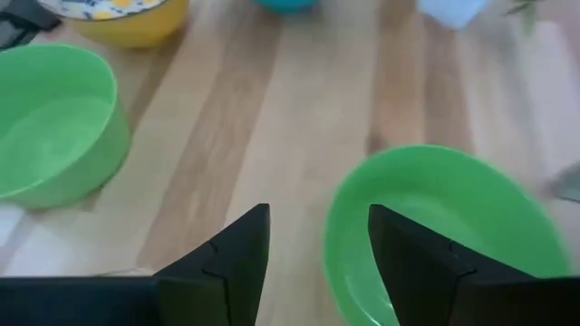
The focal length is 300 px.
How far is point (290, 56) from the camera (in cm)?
26.2
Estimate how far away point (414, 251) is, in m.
0.074
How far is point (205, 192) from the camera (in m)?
0.202
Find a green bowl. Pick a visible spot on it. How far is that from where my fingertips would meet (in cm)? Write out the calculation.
Where the fingertips would meet: pixel (319, 216), depth ≈ 10.9 cm
Green bowl: pixel (65, 136), depth ≈ 22.2 cm
Forward = object depth - fingertip depth = 22.2 - 10.9 = 11.3 cm
Right of the fingertips ≈ -18.2 cm
Down from the fingertips ≈ -4.1 cm
Distance = √(forward² + right² + down²) = √(11.3² + (-18.2)² + (-4.1)²) = 21.8 cm
